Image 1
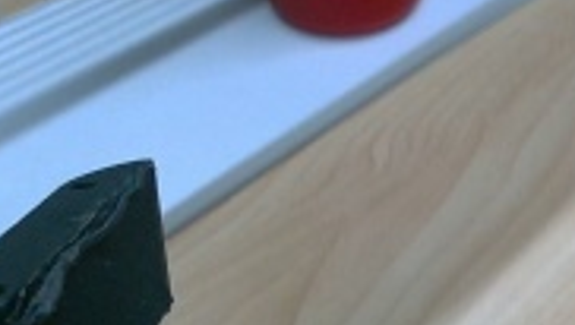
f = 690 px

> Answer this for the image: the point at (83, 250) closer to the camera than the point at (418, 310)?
Yes.
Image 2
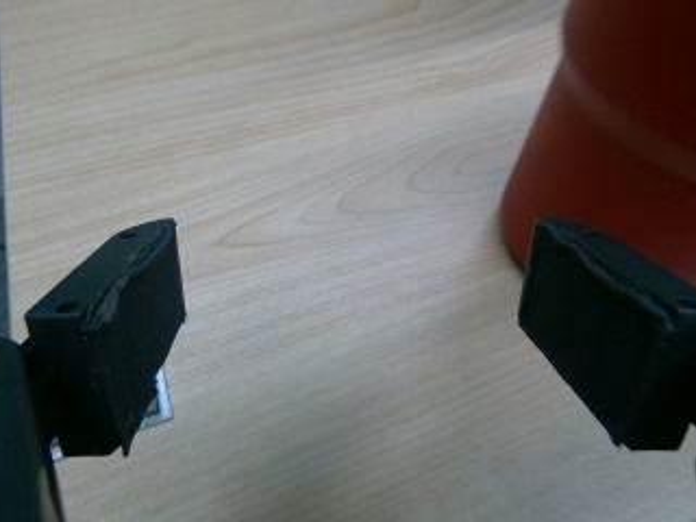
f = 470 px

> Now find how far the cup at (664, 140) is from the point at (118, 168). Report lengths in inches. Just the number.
7.1
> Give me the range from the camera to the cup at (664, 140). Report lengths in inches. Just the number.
4.1
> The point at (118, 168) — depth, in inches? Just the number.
7.3
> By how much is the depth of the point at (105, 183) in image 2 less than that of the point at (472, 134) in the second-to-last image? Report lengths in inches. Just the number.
3.6
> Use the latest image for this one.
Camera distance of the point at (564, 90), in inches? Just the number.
5.0
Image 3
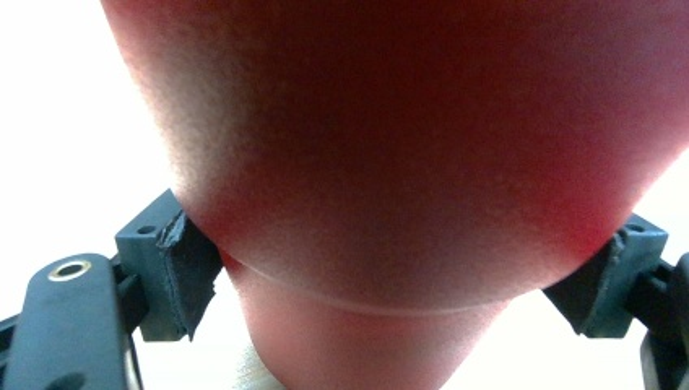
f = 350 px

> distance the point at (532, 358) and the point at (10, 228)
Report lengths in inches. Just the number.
9.7
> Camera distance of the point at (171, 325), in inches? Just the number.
3.0
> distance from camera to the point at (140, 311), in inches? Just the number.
2.9
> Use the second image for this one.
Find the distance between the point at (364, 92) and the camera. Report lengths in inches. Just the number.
8.7
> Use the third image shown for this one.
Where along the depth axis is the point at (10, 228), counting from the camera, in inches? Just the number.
6.7
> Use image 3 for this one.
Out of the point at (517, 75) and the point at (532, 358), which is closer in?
point at (517, 75)
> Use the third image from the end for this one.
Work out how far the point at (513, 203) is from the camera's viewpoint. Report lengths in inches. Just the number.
9.6
